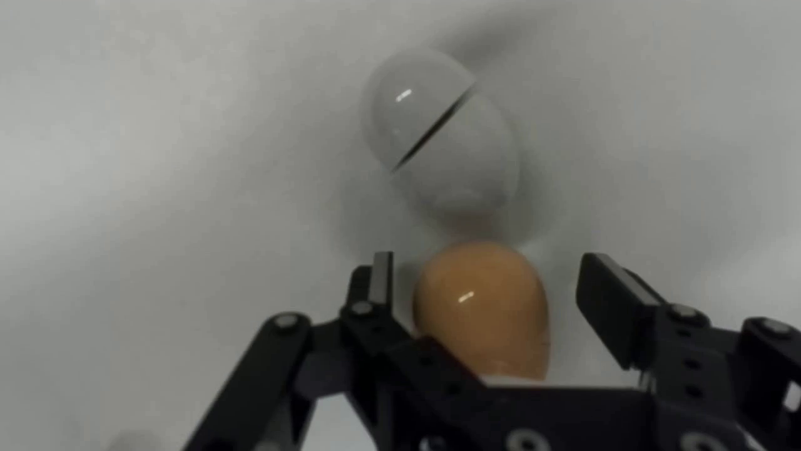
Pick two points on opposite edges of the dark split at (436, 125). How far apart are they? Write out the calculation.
True span: about 3.4 cm
Edge pixels: (392, 171), (472, 89)
Apparent span = sqrt((472 - 392)^2 + (171 - 89)^2) = 115 px
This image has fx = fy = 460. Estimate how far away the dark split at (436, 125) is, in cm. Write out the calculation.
Depth = focal length * true span / apparent span = 460 * 3.4 / 115 = 13.6 cm
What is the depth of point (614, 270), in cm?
14.8
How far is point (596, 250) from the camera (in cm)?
17.4
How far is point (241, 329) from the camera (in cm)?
18.2
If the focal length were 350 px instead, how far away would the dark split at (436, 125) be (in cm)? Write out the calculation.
Depth = focal length * true span / apparent span = 350 * 3.4 / 115 = 10.3 cm
